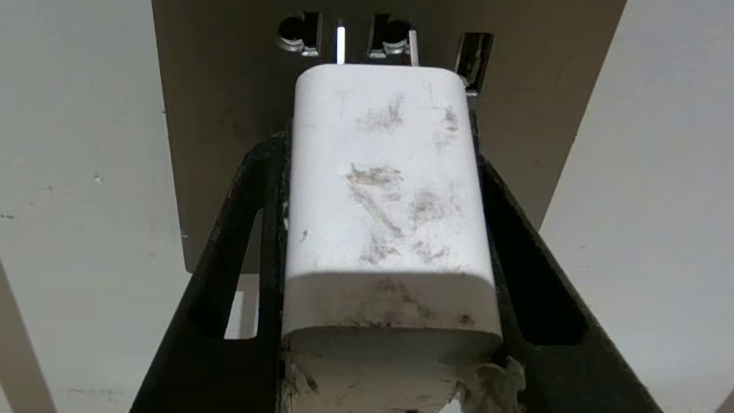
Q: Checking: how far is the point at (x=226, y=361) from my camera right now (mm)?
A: 76 millimeters
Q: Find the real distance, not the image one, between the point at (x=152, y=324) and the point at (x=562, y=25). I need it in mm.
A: 144 millimeters
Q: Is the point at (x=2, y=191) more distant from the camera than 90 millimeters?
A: Yes
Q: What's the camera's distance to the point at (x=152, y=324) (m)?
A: 0.187 meters
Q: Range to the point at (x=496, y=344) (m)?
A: 0.087 meters
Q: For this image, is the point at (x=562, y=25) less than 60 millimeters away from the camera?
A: No
